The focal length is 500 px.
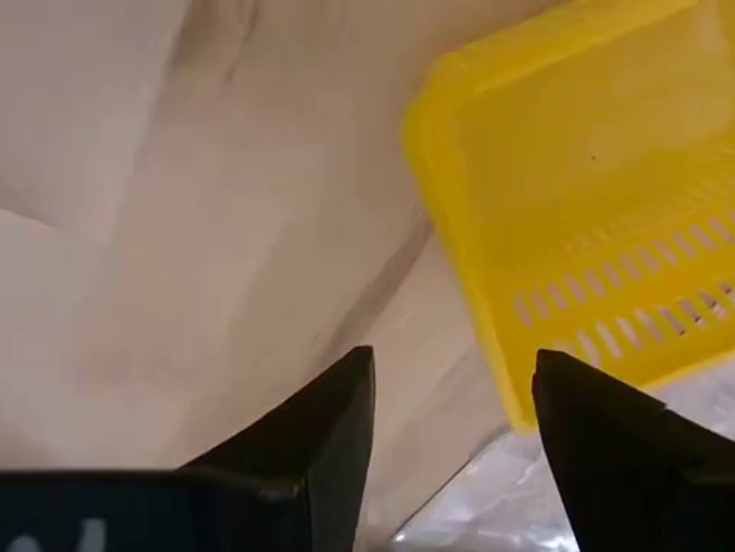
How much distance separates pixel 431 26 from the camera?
13.2 cm

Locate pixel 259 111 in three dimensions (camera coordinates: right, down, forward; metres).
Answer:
(-0.029, -0.045, 0.140)

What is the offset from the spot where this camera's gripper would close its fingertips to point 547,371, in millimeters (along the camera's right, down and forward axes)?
(15, 0, -13)

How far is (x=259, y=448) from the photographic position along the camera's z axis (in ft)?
0.206

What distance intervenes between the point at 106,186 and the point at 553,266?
0.145 metres

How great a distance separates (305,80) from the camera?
13.7 cm

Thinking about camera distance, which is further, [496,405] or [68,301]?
[496,405]

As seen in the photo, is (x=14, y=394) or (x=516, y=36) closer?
(x=516, y=36)

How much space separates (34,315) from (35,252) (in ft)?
0.083

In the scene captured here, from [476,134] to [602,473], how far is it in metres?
0.105

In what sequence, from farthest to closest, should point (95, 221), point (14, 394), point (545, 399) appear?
point (14, 394), point (95, 221), point (545, 399)

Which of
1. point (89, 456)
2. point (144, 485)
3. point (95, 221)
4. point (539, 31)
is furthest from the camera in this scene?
point (89, 456)

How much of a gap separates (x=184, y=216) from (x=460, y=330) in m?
0.112

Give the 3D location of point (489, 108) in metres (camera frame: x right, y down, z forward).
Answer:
(0.036, -0.050, 0.144)

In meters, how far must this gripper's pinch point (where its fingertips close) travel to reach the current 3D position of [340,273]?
0.079

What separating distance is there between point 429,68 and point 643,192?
0.090 metres

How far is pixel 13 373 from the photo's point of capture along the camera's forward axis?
0.183 m

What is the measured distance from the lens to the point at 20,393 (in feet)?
0.618

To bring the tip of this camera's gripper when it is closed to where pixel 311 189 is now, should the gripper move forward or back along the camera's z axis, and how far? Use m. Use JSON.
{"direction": "forward", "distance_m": 0.049}

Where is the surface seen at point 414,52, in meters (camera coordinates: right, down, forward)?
(0.013, -0.061, 0.136)

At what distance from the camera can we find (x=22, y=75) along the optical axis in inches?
5.03

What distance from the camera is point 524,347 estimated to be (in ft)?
0.529

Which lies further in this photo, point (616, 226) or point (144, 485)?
point (616, 226)

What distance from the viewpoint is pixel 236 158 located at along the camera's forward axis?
14.7 cm

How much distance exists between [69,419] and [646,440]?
20.8cm

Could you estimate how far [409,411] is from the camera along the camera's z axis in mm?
230

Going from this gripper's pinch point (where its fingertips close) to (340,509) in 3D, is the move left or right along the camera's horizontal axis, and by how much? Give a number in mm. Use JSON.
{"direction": "left", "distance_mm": 25}
